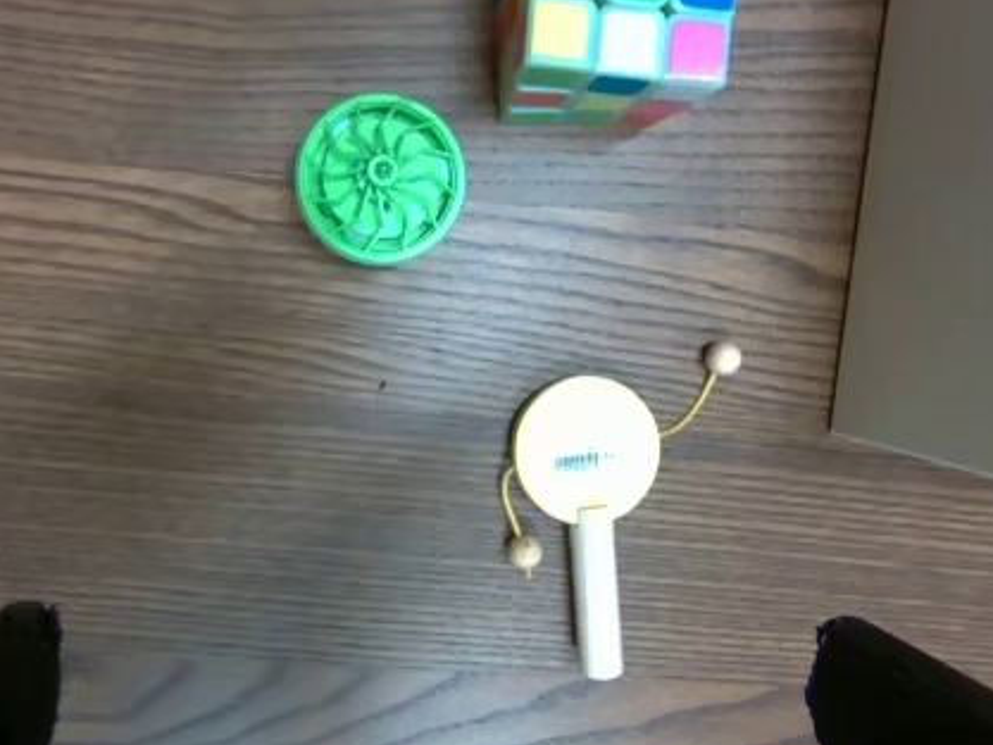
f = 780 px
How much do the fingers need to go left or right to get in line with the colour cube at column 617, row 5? 0.047 m right
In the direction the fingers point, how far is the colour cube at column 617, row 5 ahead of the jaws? 0.154 m
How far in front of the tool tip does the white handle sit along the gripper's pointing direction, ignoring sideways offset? 0.129 m
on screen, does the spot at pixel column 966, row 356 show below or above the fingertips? above
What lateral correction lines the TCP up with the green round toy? 0.017 m left
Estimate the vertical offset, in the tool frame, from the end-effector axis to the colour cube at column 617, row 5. 0.069 m up
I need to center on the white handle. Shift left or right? right
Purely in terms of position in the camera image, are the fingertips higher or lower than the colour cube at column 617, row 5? lower
